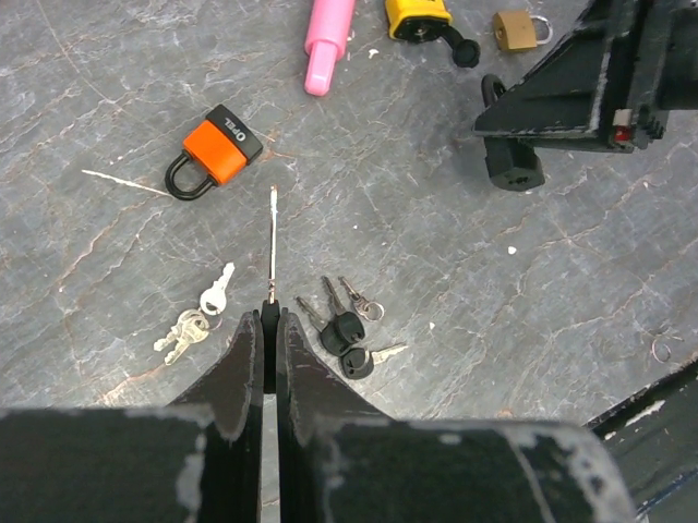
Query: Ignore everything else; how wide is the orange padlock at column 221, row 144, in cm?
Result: 4 cm
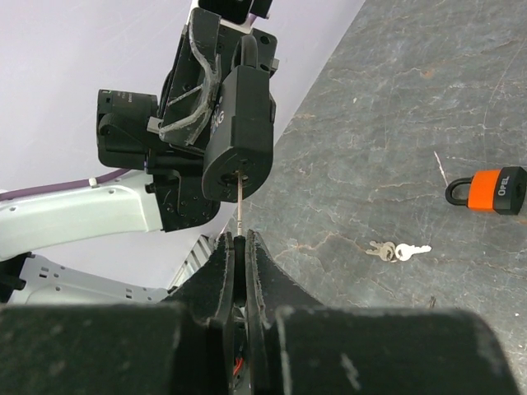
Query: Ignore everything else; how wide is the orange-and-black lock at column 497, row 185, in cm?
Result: 4 cm
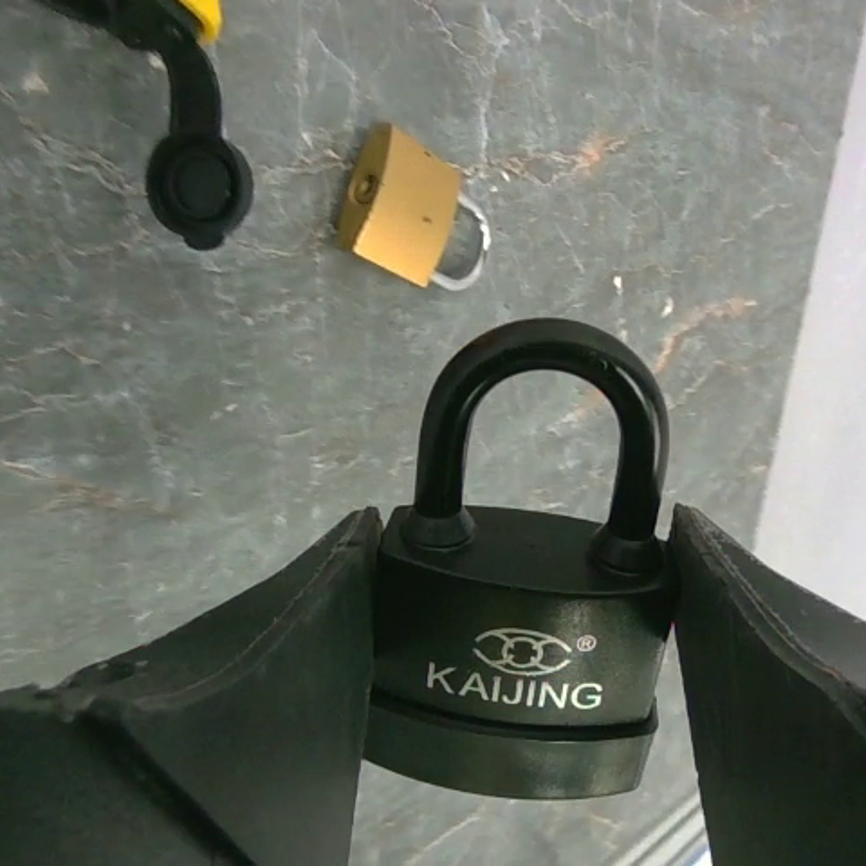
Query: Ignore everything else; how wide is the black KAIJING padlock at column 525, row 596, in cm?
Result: 5 cm
